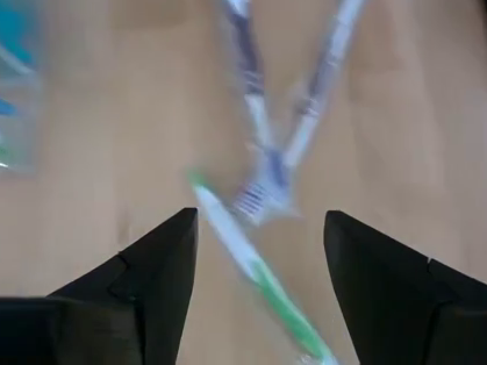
> Estimate the distance between the fingertips and the green toothbrush at (250, 263).
approximately 4.2 inches
